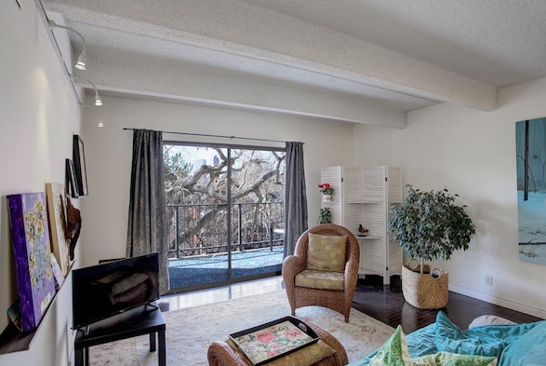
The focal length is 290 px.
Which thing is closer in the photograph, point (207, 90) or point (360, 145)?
point (207, 90)

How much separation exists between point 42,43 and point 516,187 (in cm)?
446

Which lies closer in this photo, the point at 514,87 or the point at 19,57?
the point at 19,57

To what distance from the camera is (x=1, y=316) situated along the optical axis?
906mm

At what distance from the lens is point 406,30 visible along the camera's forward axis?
2254mm

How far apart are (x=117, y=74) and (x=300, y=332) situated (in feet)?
8.95

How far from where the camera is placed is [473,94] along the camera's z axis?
3.36m

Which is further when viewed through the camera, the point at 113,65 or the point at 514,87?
the point at 514,87

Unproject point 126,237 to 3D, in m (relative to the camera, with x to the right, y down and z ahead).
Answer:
(-1.90, 0.71, 3.75)

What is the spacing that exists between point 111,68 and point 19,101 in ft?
6.14

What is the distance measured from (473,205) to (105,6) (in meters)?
4.35

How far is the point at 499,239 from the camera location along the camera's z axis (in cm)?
358

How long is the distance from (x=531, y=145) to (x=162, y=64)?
13.2 ft

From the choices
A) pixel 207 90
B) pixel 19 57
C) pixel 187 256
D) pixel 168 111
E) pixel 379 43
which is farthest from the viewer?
pixel 187 256

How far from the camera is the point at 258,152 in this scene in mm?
4922

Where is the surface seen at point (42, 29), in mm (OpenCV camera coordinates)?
(-1133, -754, 1411)

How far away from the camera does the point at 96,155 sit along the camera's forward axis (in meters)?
3.63

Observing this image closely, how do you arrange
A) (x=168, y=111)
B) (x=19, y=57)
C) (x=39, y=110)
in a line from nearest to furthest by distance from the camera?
(x=19, y=57), (x=39, y=110), (x=168, y=111)

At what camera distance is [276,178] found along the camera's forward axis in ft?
17.0

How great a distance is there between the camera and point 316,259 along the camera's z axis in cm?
349

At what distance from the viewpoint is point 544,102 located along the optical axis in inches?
127

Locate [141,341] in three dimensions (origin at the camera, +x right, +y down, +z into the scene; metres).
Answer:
(-1.25, 1.51, 2.78)

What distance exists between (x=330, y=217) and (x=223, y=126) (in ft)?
7.24
